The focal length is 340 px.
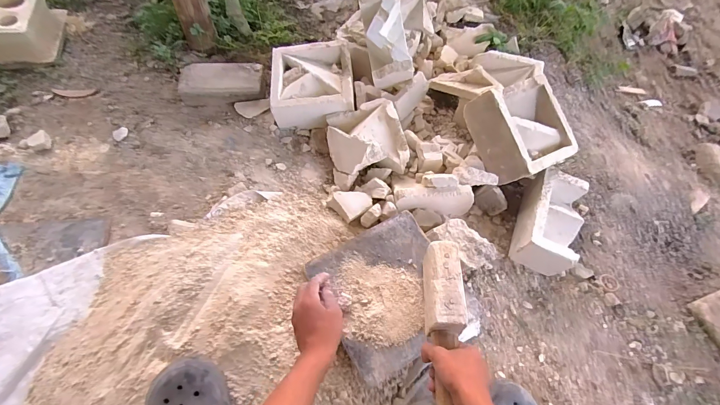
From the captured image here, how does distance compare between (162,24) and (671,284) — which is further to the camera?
(162,24)

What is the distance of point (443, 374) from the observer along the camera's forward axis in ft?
1.538

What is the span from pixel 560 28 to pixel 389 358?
46.04 inches

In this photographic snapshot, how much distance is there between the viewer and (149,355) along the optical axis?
0.559 m

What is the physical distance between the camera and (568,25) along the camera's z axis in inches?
43.87

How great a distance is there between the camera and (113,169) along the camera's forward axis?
81.8 centimetres

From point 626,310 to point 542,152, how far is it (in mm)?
363

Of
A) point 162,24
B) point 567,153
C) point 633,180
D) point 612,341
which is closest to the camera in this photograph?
point 612,341

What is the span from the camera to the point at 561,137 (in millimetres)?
783

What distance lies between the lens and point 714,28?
1519mm

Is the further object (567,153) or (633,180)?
(633,180)

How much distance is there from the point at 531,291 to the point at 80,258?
920mm

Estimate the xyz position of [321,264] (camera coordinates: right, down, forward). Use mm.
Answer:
(-72, 117, 648)

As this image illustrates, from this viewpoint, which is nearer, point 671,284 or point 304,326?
point 304,326

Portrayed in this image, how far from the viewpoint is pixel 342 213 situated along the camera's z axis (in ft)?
2.404

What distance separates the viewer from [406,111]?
0.890 m

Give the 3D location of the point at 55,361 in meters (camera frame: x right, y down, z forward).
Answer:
(-0.518, 0.271, 0.584)

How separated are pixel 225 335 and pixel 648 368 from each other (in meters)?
0.772

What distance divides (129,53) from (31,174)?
1.431ft

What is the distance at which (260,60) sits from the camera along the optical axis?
98.8cm

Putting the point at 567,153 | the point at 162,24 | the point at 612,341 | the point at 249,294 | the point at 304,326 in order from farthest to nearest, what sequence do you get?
1. the point at 162,24
2. the point at 567,153
3. the point at 612,341
4. the point at 249,294
5. the point at 304,326

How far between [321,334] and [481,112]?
561mm

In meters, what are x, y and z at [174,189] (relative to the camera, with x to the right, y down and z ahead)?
(-0.430, -0.031, 0.797)
